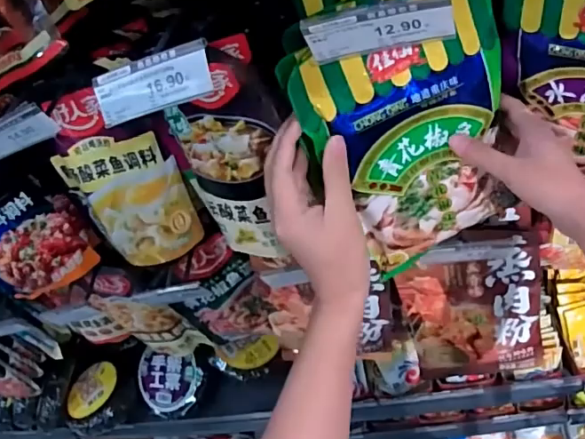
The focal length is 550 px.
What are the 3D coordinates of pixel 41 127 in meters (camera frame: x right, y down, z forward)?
(-0.229, -0.088, 0.449)

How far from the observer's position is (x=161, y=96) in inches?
15.59

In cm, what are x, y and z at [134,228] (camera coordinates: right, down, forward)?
(-19.8, 0.4, 66.3)

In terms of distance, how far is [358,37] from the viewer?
36.6cm

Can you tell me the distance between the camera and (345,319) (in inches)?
17.36

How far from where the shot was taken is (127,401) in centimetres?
126.9

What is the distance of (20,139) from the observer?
455 mm

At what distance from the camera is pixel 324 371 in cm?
44.0

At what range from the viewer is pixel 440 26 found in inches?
13.91

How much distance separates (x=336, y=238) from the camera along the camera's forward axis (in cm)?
42.8

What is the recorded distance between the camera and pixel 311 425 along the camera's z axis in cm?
43.2
